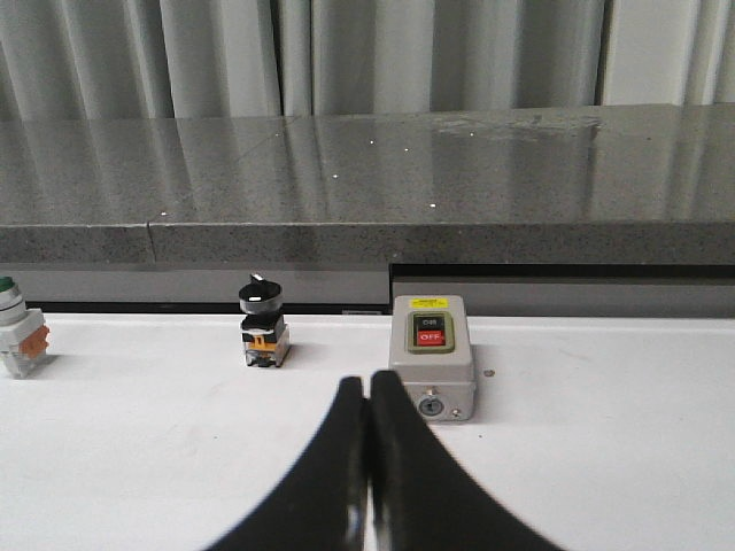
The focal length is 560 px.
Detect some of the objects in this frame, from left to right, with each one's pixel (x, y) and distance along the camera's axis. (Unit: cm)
white curtain: [60, 59], 113.0 cm
gray box: [439, 378], 37.8 cm

